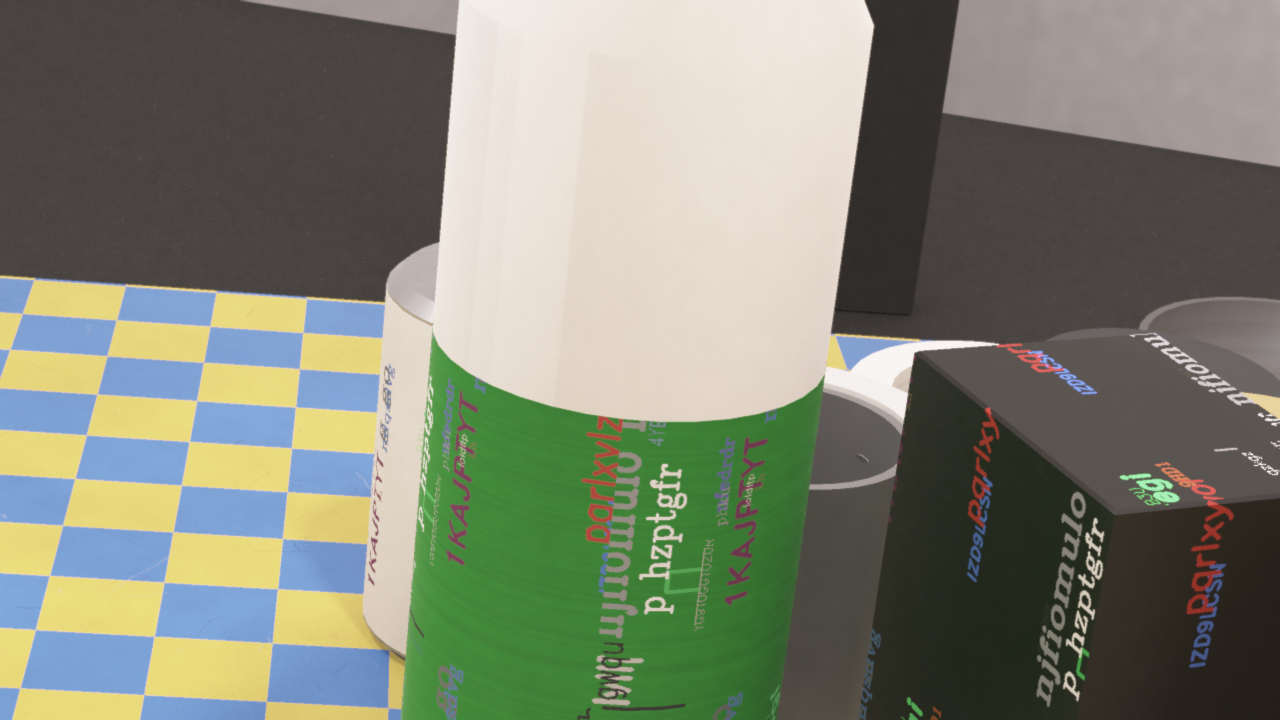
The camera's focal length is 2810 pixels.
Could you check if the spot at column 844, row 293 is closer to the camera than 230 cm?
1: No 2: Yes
1: No
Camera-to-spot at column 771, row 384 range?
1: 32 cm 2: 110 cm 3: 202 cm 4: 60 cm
4: 60 cm
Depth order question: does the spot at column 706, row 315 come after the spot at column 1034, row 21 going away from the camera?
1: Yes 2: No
2: No
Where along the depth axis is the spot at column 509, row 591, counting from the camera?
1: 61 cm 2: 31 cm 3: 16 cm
1: 61 cm
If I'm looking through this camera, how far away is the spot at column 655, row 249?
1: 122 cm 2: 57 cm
2: 57 cm
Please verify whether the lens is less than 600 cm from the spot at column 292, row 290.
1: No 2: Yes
2: Yes
